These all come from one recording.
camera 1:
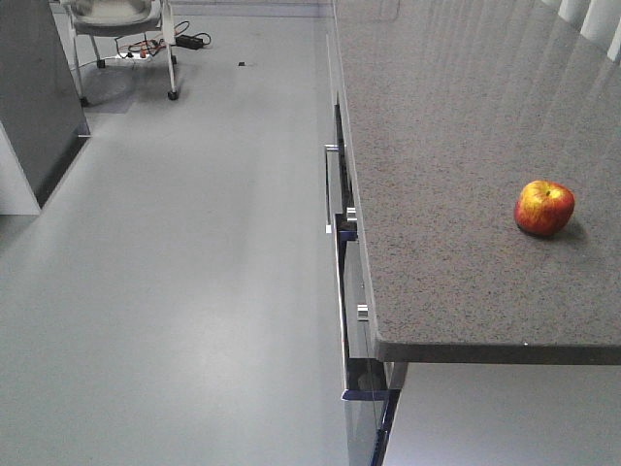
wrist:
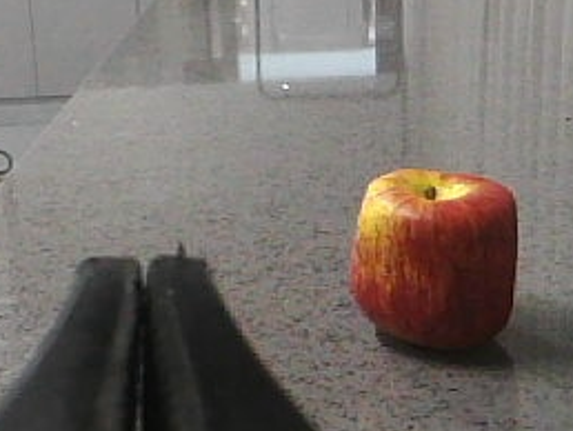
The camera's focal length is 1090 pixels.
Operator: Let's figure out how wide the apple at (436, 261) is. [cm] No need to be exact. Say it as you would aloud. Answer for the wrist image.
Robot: six centimetres
